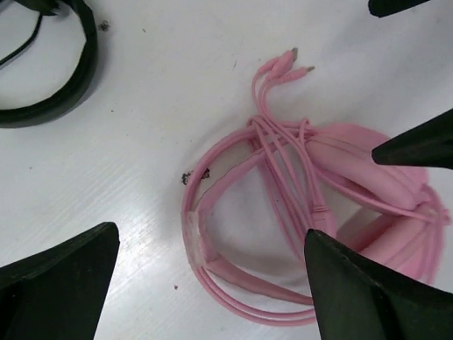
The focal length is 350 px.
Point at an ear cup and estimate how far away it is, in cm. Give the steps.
Position in the image: (341, 150)
Edge pixels: (315, 137), (422, 197)
Size in the image = √((422 − 315)² + (197 − 137)²) = 123 px
Physical size ≈ 9.3 cm
Depth = focal length × physical size / size in the image = 350 × 9.3 / 123 = 26.5 cm
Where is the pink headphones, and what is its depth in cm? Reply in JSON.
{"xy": [403, 239], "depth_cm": 25.4}
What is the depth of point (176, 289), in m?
0.34
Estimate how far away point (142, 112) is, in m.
0.33
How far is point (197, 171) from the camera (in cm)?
32.8
